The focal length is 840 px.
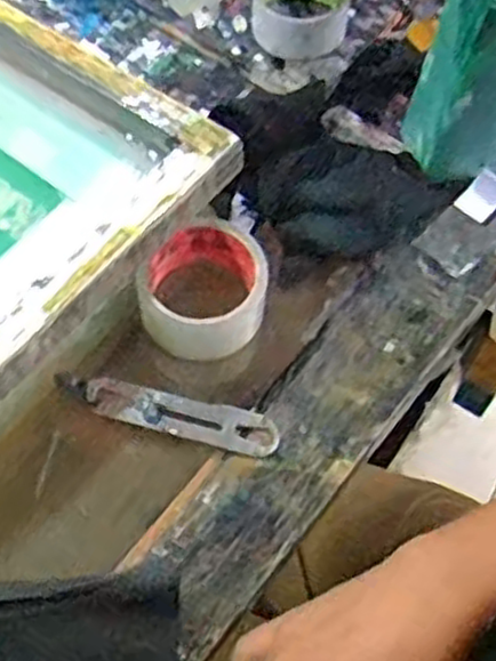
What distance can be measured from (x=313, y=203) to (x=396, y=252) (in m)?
0.075

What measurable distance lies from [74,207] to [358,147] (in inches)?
9.64

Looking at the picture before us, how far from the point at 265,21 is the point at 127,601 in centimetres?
49.7

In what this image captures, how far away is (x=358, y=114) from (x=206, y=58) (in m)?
0.143

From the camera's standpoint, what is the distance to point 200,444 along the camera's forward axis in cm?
57.3

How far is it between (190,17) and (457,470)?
1.064 metres

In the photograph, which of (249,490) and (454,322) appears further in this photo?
(454,322)

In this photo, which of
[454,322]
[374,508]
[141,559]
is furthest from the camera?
[374,508]

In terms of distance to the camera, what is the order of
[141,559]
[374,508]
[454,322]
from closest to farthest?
[141,559], [454,322], [374,508]

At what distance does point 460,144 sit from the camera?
66.4cm

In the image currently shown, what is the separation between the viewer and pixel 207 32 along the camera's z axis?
0.739 meters

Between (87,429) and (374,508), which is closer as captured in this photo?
(87,429)

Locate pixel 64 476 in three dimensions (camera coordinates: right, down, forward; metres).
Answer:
(-0.123, 0.097, 0.557)

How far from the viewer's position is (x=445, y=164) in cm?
68.3

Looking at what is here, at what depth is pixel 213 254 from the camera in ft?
2.028

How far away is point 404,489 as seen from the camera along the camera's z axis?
29.83 inches

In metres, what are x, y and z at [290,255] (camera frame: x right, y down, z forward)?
(0.033, -0.060, 0.657)

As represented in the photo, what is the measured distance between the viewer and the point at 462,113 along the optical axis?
63.6 centimetres

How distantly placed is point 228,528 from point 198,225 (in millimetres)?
216

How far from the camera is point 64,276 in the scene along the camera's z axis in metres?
0.532

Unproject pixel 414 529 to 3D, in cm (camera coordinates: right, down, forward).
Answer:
(14.4, 17.3, 75.6)

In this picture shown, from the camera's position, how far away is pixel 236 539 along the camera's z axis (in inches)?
21.95

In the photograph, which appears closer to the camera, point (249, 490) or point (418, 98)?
point (249, 490)
